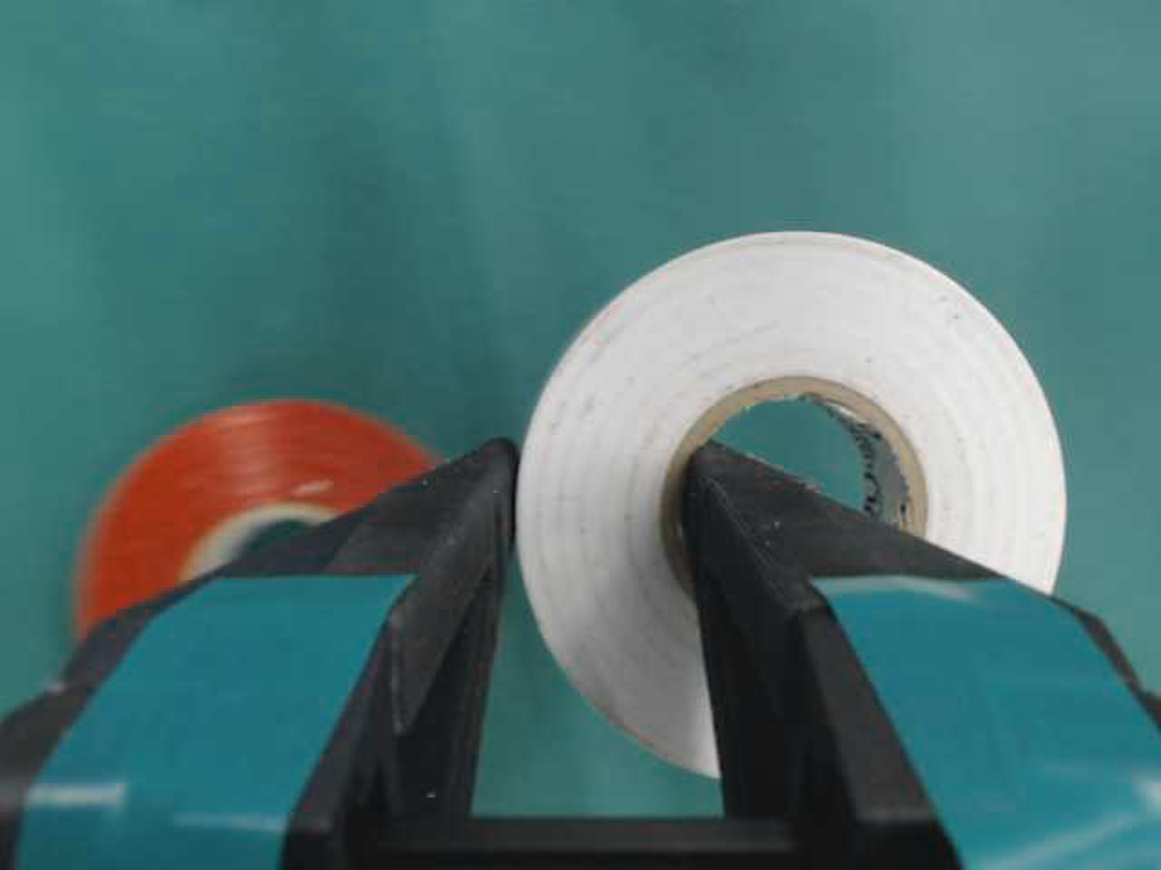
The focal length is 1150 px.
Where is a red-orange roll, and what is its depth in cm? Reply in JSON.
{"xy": [243, 470], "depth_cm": 21.2}
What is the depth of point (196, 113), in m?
0.235
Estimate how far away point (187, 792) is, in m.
0.088
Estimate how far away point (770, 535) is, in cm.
11.5
